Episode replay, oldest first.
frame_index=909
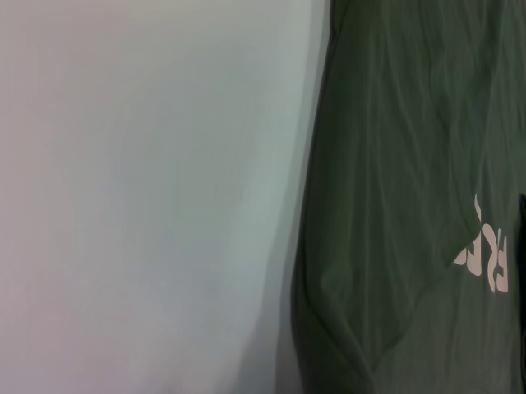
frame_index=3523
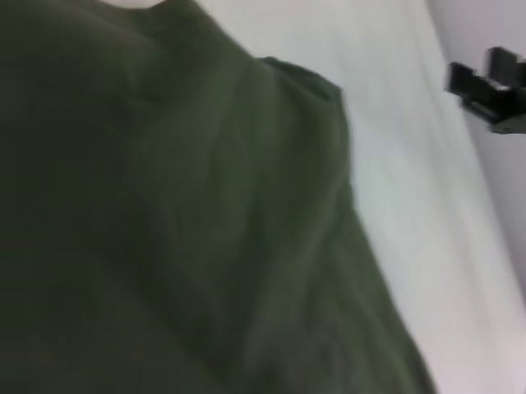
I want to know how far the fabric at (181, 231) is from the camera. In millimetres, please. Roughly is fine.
184
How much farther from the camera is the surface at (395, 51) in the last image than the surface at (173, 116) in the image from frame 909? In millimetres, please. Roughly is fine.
407
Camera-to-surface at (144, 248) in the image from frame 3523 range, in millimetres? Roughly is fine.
171
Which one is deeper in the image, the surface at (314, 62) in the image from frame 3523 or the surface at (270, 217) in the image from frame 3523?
surface at (314, 62) in the image from frame 3523
